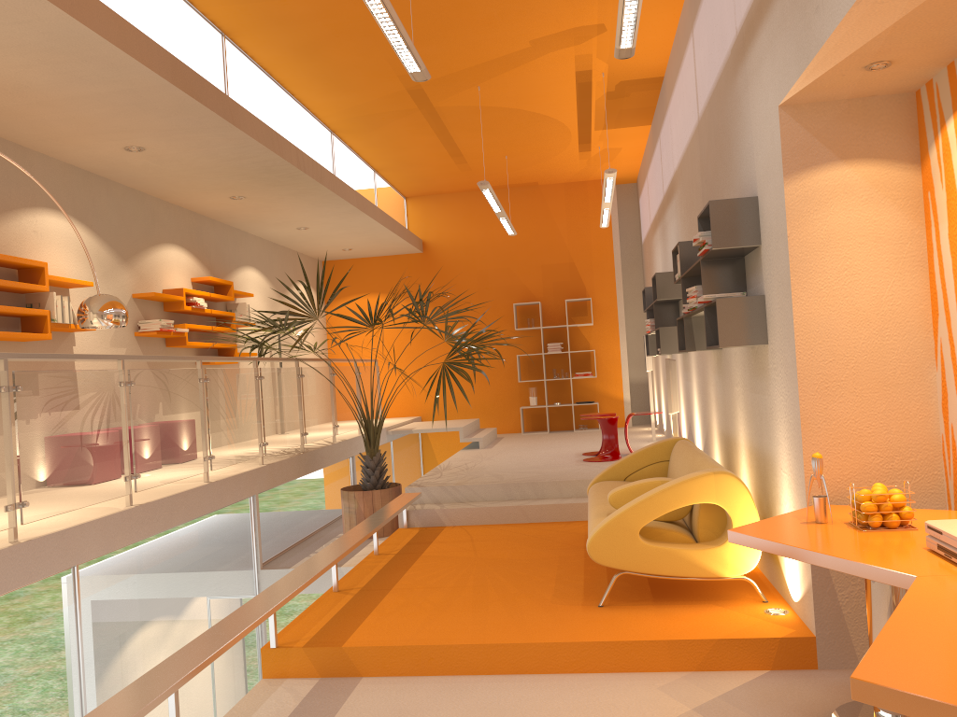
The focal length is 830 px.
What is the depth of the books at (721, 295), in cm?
465.5
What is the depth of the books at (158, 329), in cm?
779.6
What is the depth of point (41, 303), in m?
6.179
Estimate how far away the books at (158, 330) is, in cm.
780.0
